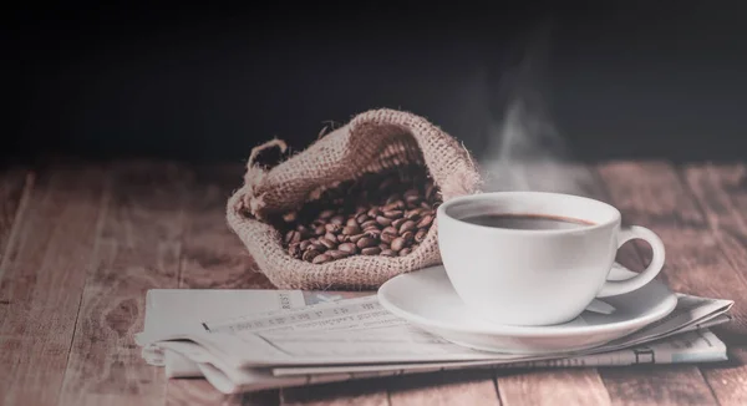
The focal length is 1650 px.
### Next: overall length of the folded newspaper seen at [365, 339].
29.9 cm.

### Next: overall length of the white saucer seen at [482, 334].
14.4 cm.

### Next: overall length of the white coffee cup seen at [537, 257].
10.9 cm.

